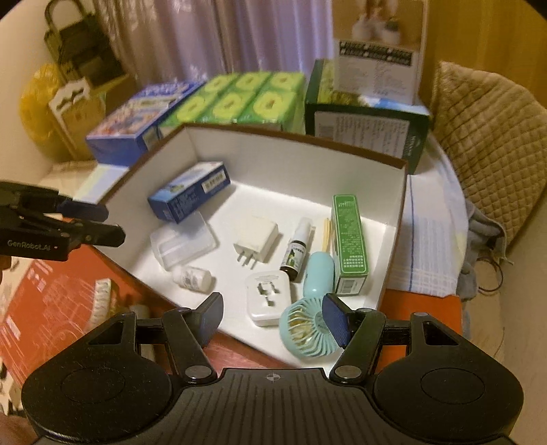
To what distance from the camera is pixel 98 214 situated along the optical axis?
0.223 m

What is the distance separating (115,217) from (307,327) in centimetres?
28.5

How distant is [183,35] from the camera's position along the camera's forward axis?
112.2 cm

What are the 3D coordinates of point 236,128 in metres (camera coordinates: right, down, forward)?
(-0.052, -0.152, 0.336)

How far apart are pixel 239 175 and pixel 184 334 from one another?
366mm

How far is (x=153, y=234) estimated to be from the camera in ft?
1.236

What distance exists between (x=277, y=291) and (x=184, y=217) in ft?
0.565

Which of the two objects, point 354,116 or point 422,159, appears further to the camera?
point 422,159

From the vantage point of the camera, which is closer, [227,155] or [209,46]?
[227,155]

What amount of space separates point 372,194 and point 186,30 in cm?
155.4

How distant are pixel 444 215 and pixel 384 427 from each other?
1.311 ft

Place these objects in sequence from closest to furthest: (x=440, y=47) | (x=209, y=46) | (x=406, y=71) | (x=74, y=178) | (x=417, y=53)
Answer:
(x=417, y=53) → (x=406, y=71) → (x=440, y=47) → (x=74, y=178) → (x=209, y=46)

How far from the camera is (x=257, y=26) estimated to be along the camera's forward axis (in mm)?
1018

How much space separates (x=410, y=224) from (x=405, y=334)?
306 mm

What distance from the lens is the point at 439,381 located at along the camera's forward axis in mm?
46

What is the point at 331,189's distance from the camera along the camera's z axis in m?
0.343

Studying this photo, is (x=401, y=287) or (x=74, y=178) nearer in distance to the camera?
(x=401, y=287)

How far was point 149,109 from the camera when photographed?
49.2 cm

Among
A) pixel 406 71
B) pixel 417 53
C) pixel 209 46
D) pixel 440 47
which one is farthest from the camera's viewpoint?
pixel 209 46

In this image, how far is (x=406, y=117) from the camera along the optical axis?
31.8 cm

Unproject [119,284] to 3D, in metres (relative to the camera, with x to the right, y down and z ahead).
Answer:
(-0.233, 0.073, 0.333)

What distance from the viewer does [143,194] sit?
34.3 centimetres

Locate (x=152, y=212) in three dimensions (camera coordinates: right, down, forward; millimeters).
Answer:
(-189, -37, 369)
